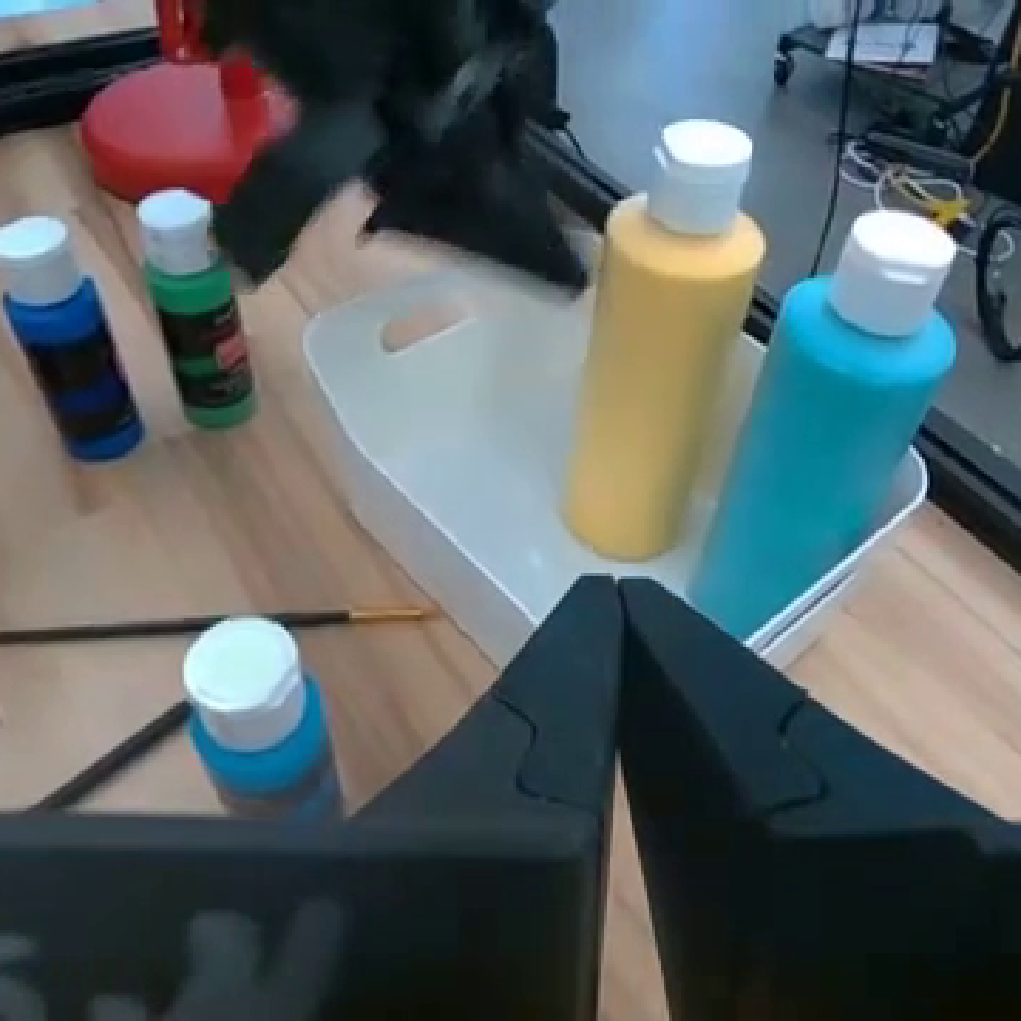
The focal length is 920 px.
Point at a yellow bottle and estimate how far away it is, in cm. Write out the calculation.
Pixel: (653, 347)
Edges: (595, 320), (728, 359)
Apparent size = sqrt((728 - 595)^2 + (359 - 320)^2) = 139 px
Real size ≈ 4.5 cm
Distance from the camera = focal length * real size / apparent size = 920 * 4.5 / 139 = 29.8 cm
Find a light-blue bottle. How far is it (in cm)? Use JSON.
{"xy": [838, 426], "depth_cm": 25.9}
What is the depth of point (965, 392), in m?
1.77
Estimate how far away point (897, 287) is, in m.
0.24
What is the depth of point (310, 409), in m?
0.42
